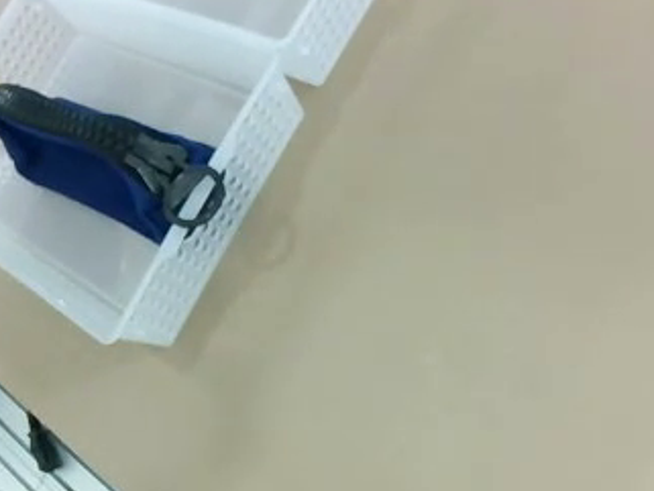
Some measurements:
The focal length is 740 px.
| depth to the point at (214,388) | 19.0 in |
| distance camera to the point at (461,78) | 19.3 in |
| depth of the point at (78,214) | 22.5 in |
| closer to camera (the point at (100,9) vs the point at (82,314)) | The point at (82,314) |
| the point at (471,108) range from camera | 18.9 in |
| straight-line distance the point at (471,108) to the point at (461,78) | 1.0 in |
